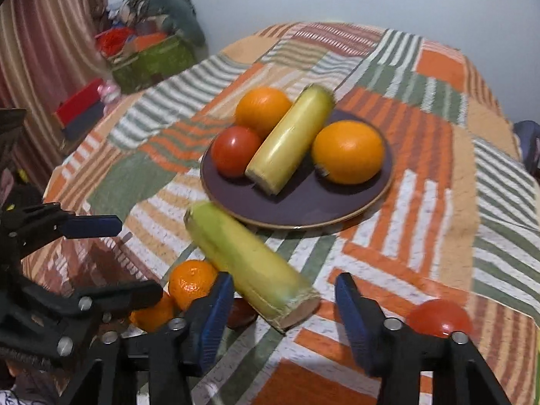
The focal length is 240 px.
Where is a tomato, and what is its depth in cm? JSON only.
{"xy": [235, 146], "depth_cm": 20.3}
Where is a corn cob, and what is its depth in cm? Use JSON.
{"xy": [273, 288], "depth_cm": 12.9}
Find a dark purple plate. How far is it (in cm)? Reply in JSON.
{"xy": [309, 201], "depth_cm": 20.5}
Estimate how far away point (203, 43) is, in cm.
121.2
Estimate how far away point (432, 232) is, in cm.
18.1
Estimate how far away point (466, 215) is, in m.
0.175
